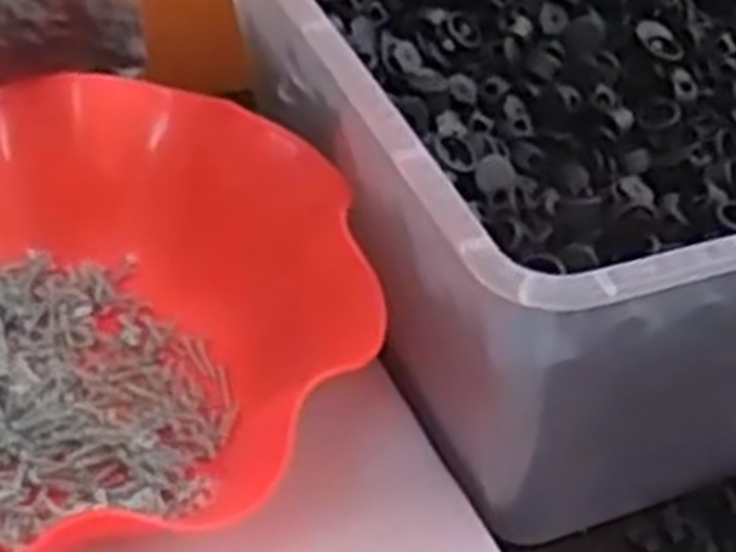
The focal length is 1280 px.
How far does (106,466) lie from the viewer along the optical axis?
0.436m

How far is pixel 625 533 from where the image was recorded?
1.444ft

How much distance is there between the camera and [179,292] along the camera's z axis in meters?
0.501

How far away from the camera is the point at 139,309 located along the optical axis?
50.0cm

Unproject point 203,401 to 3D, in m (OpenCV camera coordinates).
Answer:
(-0.058, 0.046, 0.463)

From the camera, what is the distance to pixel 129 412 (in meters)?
0.456

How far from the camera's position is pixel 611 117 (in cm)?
49.7

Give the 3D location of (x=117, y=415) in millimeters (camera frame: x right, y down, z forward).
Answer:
(-86, 49, 454)

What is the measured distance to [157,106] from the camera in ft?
1.662

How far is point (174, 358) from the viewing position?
18.92 inches

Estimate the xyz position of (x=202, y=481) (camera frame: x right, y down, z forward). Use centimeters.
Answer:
(-5.4, 6.9, 42.7)

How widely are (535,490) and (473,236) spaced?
0.373ft

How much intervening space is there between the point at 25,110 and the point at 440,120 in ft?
0.520

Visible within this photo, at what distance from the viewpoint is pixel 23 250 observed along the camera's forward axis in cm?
50.8
